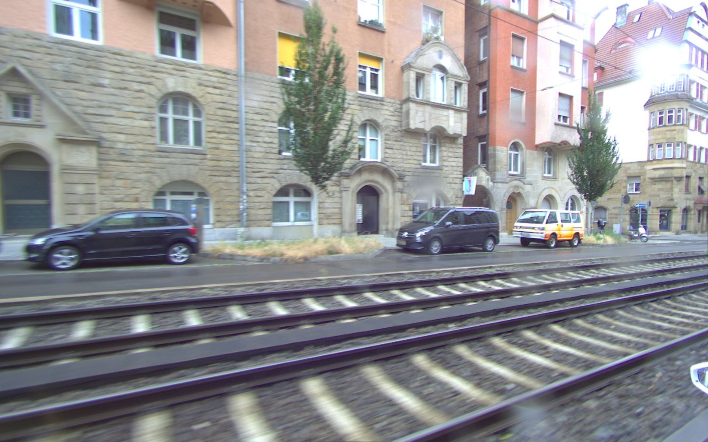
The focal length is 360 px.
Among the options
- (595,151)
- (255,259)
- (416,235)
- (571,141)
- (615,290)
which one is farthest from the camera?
(571,141)

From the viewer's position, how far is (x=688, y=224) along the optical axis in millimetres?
40186

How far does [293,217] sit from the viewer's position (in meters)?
17.0

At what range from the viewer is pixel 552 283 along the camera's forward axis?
8.24 metres

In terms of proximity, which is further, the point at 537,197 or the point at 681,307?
the point at 537,197

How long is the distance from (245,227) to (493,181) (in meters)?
16.0

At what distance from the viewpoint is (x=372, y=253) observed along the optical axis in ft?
42.4

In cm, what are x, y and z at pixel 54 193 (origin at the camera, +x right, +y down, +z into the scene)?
(-1007, -97, 1211)

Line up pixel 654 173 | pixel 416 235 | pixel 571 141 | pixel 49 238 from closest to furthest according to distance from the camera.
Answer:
1. pixel 49 238
2. pixel 416 235
3. pixel 571 141
4. pixel 654 173

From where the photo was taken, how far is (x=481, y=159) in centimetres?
2482

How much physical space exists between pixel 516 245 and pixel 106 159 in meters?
17.3

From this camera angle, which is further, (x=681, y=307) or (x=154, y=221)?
(x=154, y=221)

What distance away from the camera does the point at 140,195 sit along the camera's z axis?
13.3m

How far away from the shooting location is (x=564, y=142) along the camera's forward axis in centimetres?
2604

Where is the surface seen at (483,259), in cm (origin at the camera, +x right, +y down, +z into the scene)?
(412, 112, 1177)

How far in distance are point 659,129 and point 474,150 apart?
26.8 m

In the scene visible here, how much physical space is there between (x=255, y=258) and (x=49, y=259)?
4.78 meters

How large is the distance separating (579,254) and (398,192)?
8986 mm

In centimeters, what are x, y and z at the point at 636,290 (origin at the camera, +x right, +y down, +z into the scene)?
(553, 127, 719)

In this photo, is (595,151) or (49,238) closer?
(49,238)

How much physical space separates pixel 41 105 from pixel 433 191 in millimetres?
17439

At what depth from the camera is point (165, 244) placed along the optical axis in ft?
32.7

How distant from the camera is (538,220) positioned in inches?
724
